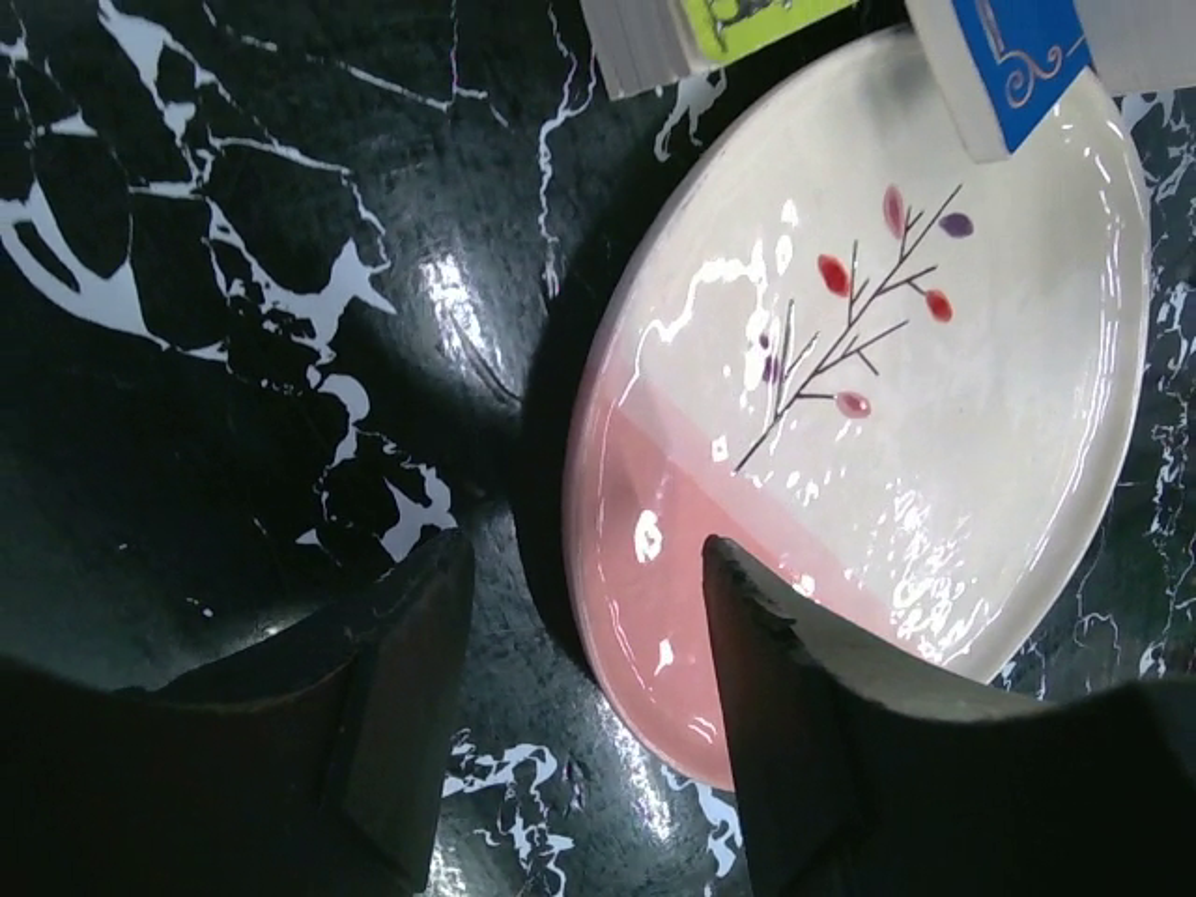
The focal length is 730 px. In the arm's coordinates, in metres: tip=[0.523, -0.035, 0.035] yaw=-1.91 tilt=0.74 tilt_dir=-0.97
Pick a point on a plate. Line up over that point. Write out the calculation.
Plate: at (866, 359)
Going straight down, the gripper lands at: (577, 538)
Offset right in the picture ≈ 0.082 m
Offset up in the picture ≈ 0.032 m
Picture right, in the arm's axes = (cos(yaw), sin(yaw)) = (cos(-1.91), sin(-1.91)) = (-0.333, -0.943)
Picture up, in the arm's axes = (-sin(yaw), cos(yaw)) = (0.943, -0.333)
Move = offset right * picture right + offset up * picture up = 0.082 * (-0.333, -0.943) + 0.032 * (0.943, -0.333) = (0.003, -0.088) m
New position = tip + move = (0.523, -0.035) + (0.003, -0.088) = (0.526, -0.123) m
Distance to move = sqrt(0.003^2 + (-0.088)^2) = 0.088 m
Lined up already (within 0.02 m)? 0.088 >= 0.02, so no
